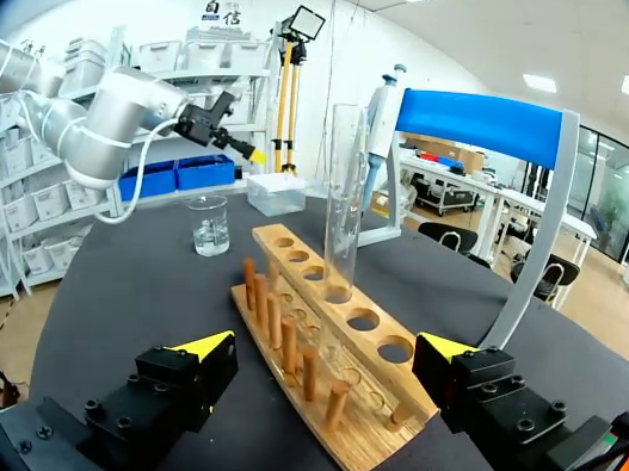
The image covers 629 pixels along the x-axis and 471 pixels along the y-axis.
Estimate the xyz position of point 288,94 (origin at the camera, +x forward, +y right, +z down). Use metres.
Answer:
(1.989, -0.246, -1.255)

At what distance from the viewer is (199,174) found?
5.098 feet

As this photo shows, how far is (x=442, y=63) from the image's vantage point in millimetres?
3012

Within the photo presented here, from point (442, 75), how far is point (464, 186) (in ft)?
9.551

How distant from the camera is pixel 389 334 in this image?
0.457 ft

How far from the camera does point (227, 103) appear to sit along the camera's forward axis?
0.403 m

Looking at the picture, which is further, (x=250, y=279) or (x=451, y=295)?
(x=451, y=295)

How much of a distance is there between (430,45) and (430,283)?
4191 millimetres

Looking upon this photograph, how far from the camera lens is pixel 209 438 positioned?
5.15 inches

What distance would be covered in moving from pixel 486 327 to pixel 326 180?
2.514m

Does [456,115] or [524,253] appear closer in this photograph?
[456,115]

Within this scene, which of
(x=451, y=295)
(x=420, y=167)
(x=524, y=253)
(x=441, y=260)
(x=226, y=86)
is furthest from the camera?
(x=524, y=253)

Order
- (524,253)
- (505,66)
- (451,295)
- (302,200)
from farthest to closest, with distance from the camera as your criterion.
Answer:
1. (505,66)
2. (524,253)
3. (302,200)
4. (451,295)

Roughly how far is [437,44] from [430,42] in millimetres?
140

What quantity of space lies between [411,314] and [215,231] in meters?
0.298

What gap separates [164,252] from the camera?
0.378m

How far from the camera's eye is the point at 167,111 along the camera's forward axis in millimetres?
349

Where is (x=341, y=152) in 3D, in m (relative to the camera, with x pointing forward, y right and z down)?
(0.130, 0.014, -0.045)

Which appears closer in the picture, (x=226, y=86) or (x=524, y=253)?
(x=226, y=86)

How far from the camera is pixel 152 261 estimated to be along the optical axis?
34.8cm

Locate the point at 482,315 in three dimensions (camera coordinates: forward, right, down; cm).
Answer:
(26.6, 22.2, 10.4)

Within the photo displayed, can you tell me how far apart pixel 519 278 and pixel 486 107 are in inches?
7.36

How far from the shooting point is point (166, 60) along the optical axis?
113.8 centimetres
